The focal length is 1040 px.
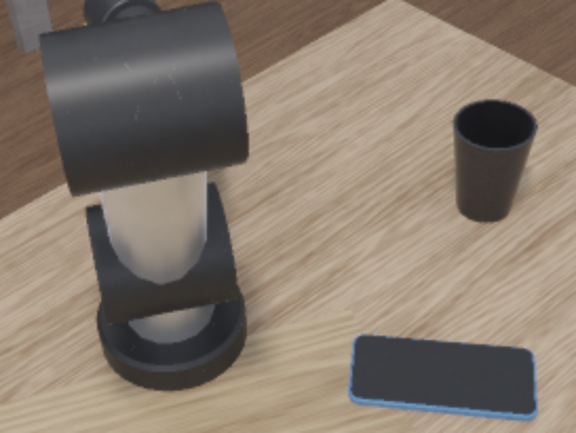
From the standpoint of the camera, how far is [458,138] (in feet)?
3.20

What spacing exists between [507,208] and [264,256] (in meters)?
0.23

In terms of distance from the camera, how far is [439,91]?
3.893 ft

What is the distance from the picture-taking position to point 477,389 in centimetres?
88.3

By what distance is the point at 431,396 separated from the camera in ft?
2.88

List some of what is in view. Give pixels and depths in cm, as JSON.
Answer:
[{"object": "cup", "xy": [490, 167], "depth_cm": 97.6}, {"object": "phone", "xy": [444, 377], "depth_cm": 89.3}]

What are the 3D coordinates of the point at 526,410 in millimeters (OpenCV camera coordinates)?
(189, 156, 868)

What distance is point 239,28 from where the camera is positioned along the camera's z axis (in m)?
2.49

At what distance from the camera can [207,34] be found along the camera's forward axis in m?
0.60

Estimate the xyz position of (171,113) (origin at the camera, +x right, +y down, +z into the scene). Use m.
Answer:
(-0.066, -0.059, 0.593)

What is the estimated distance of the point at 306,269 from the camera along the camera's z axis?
1.00 m

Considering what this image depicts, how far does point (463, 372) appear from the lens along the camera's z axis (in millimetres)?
896
